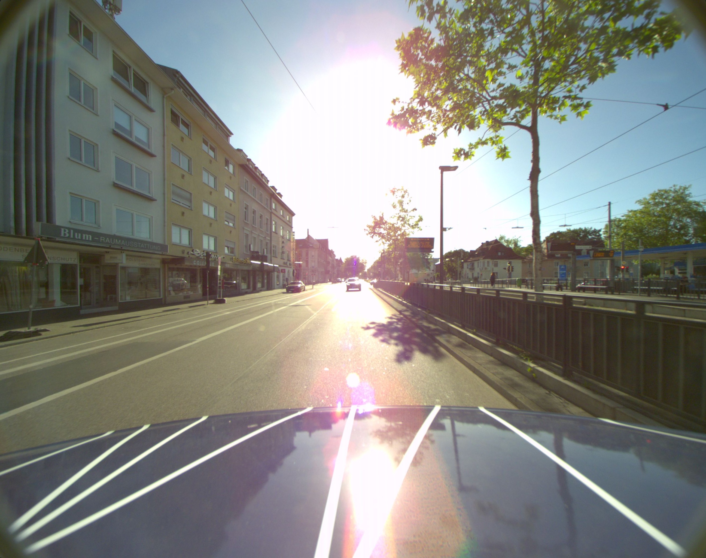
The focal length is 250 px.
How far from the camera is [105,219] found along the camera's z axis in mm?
12572

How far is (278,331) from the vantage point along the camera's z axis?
8230 millimetres

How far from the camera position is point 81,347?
685cm

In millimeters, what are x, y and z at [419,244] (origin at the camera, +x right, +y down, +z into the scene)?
(3635, -2074, 13886)

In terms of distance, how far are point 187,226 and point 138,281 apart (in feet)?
17.9

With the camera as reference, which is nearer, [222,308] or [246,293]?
[222,308]

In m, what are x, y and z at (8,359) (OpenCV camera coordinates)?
(-8.30, 1.87, 5.94)

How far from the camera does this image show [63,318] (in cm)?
1080

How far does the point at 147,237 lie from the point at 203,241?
5.83m

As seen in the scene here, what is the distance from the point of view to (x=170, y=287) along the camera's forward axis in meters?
17.4

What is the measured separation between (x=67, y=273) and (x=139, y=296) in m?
4.19

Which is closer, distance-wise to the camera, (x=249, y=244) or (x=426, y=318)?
(x=426, y=318)

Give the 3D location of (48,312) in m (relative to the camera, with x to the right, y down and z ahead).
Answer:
(-12.63, 1.25, 10.22)

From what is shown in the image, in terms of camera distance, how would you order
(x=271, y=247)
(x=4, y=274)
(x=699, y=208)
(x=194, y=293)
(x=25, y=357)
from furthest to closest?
1. (x=699, y=208)
2. (x=271, y=247)
3. (x=194, y=293)
4. (x=4, y=274)
5. (x=25, y=357)

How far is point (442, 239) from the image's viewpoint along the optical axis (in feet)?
25.0

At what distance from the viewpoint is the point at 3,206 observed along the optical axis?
8908 millimetres

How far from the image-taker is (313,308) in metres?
14.4

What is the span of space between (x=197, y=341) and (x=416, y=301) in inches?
307

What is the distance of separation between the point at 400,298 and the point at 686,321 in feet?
35.2

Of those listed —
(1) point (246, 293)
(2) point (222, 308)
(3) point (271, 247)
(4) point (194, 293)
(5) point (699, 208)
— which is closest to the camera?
(2) point (222, 308)

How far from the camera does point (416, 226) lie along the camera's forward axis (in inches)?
692

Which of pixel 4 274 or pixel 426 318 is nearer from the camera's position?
pixel 426 318

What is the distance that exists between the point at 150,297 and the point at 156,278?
1322mm
